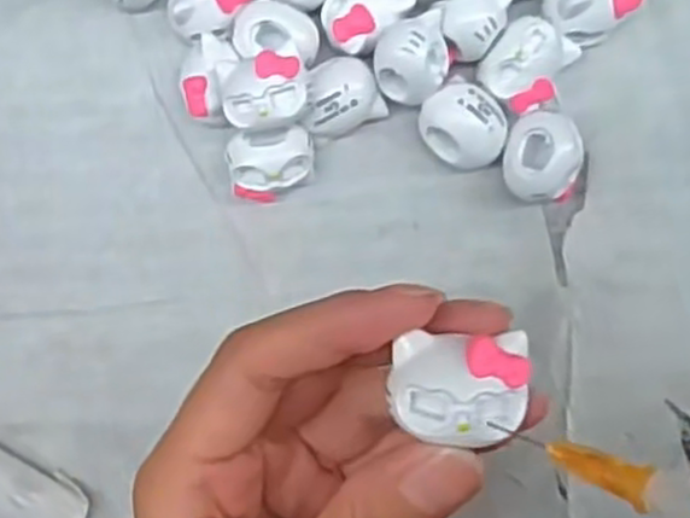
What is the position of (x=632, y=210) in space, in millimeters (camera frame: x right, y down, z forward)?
(79, -14, 271)

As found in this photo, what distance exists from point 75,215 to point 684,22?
0.617 feet

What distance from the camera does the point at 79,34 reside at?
0.891 feet

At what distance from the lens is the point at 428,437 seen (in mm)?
171

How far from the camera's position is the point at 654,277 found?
26.8cm

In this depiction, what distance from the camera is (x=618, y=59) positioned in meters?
0.278

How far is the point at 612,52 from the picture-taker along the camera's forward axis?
0.912ft

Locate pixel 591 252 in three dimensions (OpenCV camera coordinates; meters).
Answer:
(0.067, -0.002, 0.269)

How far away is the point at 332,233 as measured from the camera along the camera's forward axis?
26.8cm

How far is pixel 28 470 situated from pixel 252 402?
0.365 feet

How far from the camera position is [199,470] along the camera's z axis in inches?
7.14

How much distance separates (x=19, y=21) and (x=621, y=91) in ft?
0.607

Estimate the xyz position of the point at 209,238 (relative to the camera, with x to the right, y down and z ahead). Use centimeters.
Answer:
(-4.3, -0.6, 26.7)

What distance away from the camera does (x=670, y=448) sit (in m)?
0.267

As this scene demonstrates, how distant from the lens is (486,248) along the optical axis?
269mm
